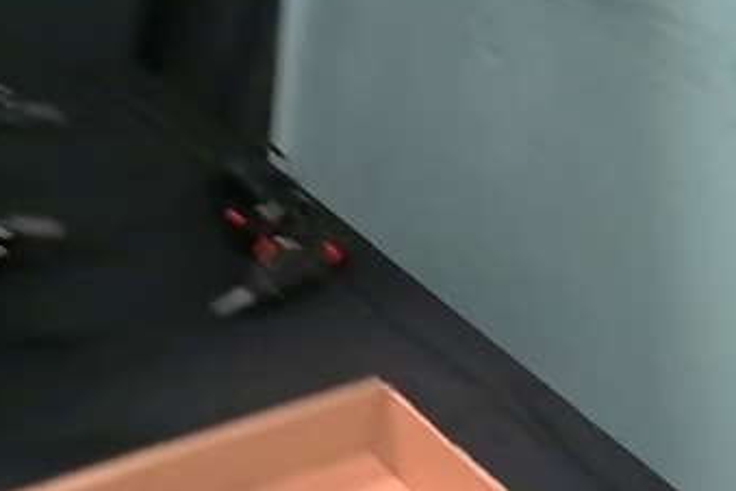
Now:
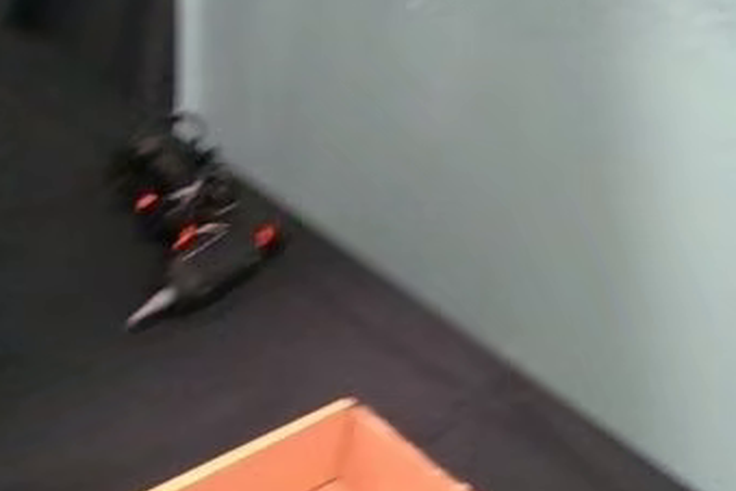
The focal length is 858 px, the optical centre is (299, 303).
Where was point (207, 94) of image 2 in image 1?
[296, 129]
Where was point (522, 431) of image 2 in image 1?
[529, 427]
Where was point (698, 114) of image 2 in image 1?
[731, 172]
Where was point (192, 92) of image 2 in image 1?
[284, 126]
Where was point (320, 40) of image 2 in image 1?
[402, 85]
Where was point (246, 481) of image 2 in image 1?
[294, 434]
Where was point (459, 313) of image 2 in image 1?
[511, 342]
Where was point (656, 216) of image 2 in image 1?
[691, 262]
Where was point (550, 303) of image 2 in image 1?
[593, 336]
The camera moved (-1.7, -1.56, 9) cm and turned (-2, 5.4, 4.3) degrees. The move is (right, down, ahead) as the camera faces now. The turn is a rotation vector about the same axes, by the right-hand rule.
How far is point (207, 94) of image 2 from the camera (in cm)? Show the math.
Same point in image 1: (296, 129)
Lens distortion: small
Without the rotation = (296, 129) rotated by (2, -5.4, -4.3) degrees = (200, 100)
Disparity in x = 200 − 207 = -7 px, too small to triangulate
Depth by eye ≈ 108.9 cm
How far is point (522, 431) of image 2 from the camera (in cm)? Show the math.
Same point in image 1: (529, 427)
Lens distortion: small
Without the rotation = (529, 427) rotated by (2, -5.4, -4.3) degrees = (451, 380)
Disparity in x = 451 − 522 = -71 px
Pixels from centre = 451 − 299 = 152 px
Depth = (focal length × move right − pixels from centre × move ahead) / disparity = (858 × (-1.7) − 152 × 9) / (-71) = (-1458.6 − 1368) / (-71) = -2826.6 / (-71) = 39.8 cm
